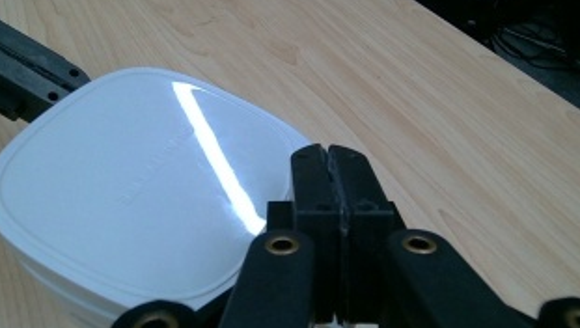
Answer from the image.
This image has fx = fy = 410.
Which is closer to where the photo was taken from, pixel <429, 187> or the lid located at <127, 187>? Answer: The lid located at <127, 187>
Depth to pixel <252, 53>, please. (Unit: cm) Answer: Roughly 35.8 centimetres
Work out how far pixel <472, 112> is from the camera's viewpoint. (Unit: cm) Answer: Roughly 32.7 centimetres
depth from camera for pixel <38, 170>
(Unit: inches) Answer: Roughly 4.0 inches
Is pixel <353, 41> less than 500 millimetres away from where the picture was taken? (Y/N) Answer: Y
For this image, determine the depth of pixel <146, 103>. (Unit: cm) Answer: Roughly 12.7 centimetres
